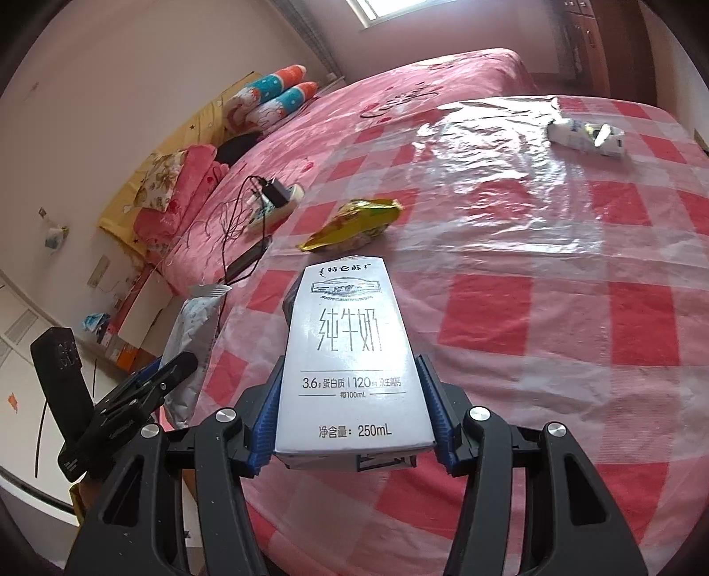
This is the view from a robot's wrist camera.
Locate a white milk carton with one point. [349, 359]
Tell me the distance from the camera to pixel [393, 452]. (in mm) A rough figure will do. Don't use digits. seventy-seven millimetres
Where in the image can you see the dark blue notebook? no dark blue notebook in view
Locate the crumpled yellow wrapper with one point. [354, 219]
